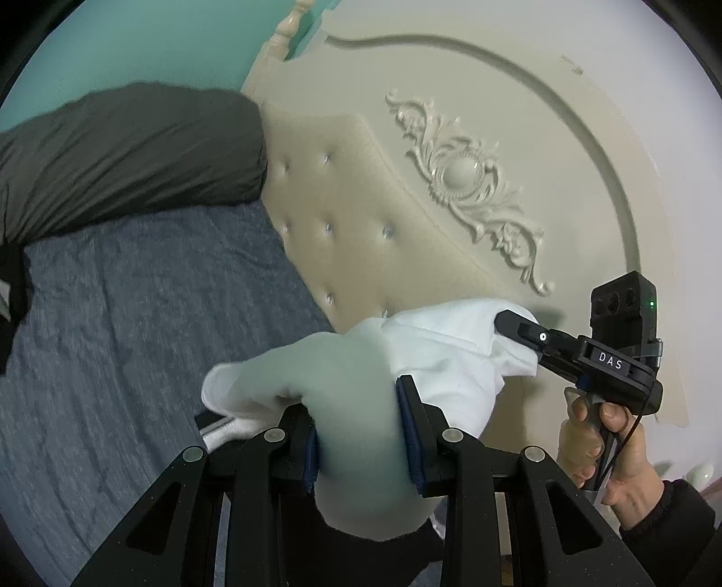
Prompt: what is distance of the spot at <153, 203> to the camera
Response: 434 millimeters

Prompt: Find the headboard and give the pixel. Don't guess: give "skip" if it isn't shown.
Response: <352, 216>

Prompt: Locate a bed with one point. Don't guess: give "skip" if it isn't shown.
Response: <135, 307>

